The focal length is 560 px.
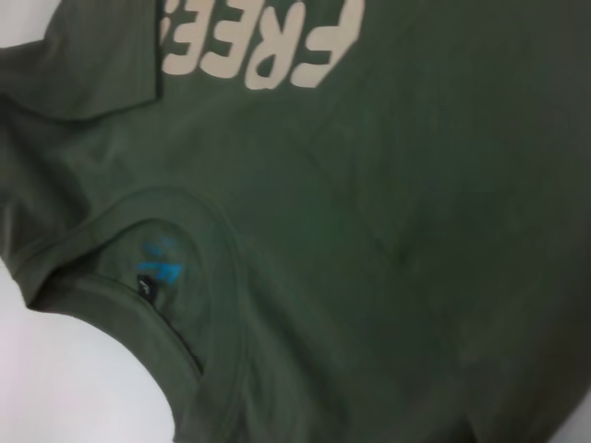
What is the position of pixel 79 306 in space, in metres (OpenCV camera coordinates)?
(-0.143, 0.054, 0.364)

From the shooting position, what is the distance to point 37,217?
382 millimetres

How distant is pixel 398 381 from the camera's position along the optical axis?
0.749 feet

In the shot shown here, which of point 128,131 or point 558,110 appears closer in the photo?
point 558,110

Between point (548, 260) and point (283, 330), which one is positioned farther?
point (283, 330)

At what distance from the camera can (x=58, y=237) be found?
0.382 meters

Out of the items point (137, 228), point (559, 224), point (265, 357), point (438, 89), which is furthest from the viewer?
point (137, 228)

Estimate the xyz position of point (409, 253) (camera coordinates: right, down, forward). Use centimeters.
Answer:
(4.5, 1.2, 23.3)

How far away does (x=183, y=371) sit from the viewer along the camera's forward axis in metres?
0.303

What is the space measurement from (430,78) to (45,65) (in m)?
0.340

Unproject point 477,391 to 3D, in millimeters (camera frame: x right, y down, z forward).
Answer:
(65, 62, 208)

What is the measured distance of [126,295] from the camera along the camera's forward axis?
1.117ft

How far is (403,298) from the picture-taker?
0.761 ft

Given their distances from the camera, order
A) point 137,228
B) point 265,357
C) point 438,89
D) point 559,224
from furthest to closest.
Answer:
1. point 137,228
2. point 265,357
3. point 438,89
4. point 559,224

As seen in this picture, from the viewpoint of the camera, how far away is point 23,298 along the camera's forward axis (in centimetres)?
36.7

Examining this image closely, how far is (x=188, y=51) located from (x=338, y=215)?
0.554ft

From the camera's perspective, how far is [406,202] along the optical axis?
0.782 ft

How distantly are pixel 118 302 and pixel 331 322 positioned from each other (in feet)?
0.509

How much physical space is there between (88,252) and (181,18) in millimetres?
164

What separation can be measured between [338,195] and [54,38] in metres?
0.319

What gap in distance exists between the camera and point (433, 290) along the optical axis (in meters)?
0.224

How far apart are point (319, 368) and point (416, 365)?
0.154ft
